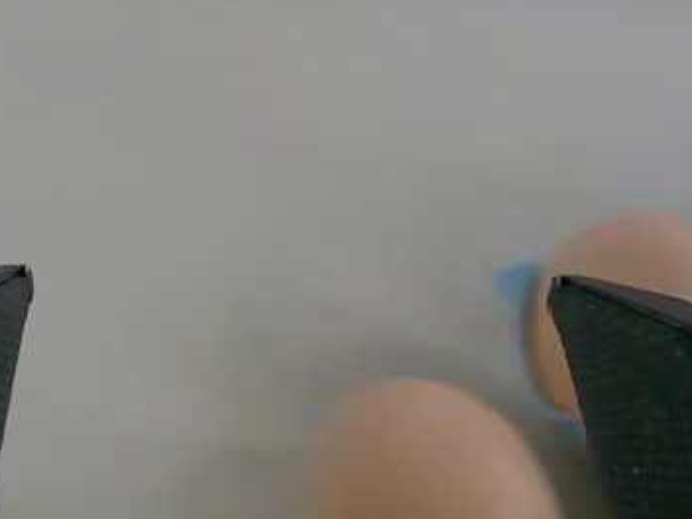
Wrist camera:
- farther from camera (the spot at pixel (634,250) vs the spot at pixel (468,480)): the spot at pixel (634,250)
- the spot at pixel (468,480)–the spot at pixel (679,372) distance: 4.9 cm
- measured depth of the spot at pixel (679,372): 8.0 cm
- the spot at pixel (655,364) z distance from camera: 8.4 cm
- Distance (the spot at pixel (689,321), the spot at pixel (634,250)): 8.9 cm
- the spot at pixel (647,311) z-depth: 8.6 cm
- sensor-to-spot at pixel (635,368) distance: 8.7 cm
